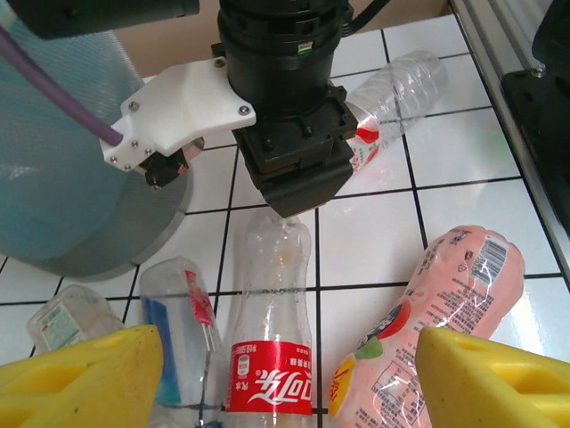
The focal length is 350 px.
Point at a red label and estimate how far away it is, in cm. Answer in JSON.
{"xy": [270, 381], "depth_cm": 23.6}
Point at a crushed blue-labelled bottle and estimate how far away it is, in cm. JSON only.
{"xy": [175, 299], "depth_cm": 32.1}
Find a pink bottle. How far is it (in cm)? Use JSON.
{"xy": [466, 284], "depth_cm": 23.5}
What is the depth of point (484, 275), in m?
0.23
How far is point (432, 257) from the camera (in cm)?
26.0
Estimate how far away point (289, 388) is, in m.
0.24
